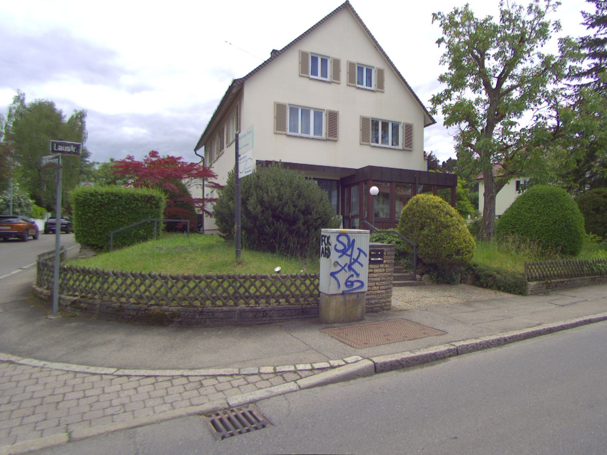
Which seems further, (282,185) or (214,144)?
(214,144)

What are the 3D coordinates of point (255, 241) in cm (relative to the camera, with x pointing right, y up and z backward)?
(-112, -31, -871)

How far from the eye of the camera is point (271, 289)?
6.10 meters

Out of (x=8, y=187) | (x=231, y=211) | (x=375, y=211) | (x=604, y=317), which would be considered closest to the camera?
(x=604, y=317)

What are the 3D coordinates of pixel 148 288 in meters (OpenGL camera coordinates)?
(-2.50, -0.95, -6.09)

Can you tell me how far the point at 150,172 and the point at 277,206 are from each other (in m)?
9.16

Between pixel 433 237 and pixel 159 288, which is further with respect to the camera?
pixel 433 237

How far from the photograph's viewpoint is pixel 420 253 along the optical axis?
9.81m

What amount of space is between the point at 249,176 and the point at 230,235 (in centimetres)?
143

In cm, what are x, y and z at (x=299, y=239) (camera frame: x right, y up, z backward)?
(-9, -28, -871)

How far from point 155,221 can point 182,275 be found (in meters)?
9.16

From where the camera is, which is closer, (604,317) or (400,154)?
(604,317)

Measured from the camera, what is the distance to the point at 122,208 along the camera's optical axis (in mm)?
13502

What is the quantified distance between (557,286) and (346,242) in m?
6.95

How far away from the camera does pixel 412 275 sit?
9.76 m

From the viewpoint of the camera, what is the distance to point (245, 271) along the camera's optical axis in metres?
6.83

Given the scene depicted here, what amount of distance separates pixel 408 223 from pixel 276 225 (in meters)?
4.06

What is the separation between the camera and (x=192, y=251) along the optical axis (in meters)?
7.79

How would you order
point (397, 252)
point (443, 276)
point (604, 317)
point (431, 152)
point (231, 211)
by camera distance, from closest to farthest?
point (604, 317) < point (231, 211) < point (443, 276) < point (397, 252) < point (431, 152)

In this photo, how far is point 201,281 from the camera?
18.4 ft

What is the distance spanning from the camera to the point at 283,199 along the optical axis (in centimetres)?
838

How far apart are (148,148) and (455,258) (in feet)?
44.6

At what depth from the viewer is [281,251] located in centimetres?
870
